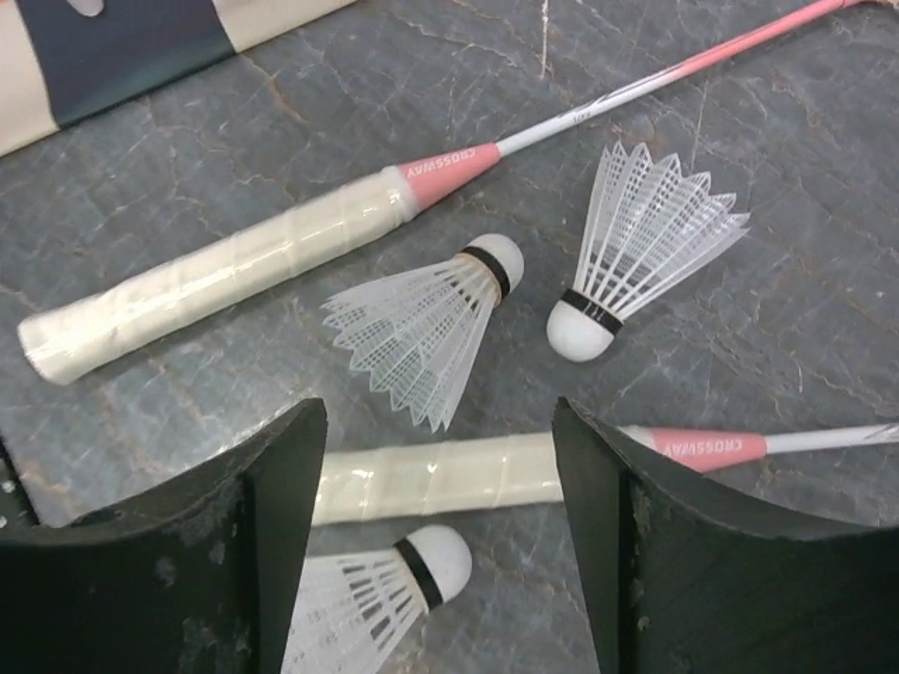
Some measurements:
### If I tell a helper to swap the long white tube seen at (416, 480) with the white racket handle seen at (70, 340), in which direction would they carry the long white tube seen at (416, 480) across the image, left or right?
Left

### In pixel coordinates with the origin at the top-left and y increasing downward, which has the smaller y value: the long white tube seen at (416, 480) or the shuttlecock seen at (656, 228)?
The shuttlecock

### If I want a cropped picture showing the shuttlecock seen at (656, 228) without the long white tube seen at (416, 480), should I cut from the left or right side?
Left

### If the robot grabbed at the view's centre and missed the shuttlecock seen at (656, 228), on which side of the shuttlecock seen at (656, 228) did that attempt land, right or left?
Left

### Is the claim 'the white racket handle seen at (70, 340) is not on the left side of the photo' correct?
No

